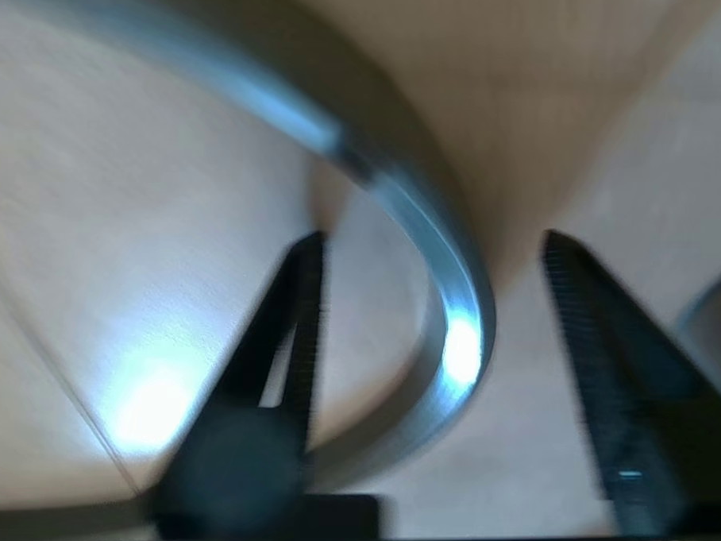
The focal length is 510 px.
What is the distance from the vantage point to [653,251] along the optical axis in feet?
0.513

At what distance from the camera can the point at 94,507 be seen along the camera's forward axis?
7.88 inches

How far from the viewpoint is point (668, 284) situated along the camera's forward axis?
0.165m

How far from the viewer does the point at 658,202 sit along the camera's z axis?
0.141 meters

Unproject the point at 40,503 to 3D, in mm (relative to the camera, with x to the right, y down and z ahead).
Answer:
(-117, 86, 196)

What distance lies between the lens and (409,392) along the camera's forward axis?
0.536 ft

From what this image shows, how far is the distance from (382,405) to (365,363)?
0.075ft

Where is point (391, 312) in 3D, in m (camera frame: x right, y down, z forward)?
(0.009, 0.012, 0.143)

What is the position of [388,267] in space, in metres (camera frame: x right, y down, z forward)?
(0.007, -0.001, 0.129)

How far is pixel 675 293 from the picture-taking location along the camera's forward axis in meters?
0.169

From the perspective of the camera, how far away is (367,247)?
0.124 meters

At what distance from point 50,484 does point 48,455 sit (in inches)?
0.72

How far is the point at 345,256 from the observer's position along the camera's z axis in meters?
0.126

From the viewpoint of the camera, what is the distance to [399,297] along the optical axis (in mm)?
139

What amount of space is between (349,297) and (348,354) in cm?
2.5
